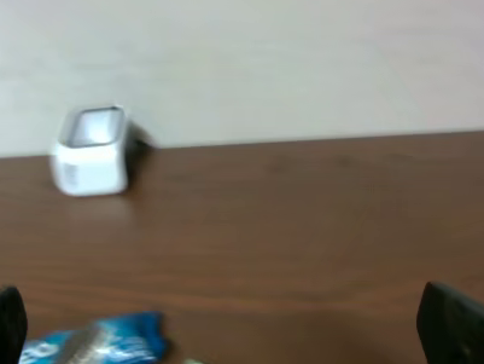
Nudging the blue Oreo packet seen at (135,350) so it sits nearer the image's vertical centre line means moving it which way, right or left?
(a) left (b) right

b

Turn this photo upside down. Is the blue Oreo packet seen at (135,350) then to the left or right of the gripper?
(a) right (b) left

a

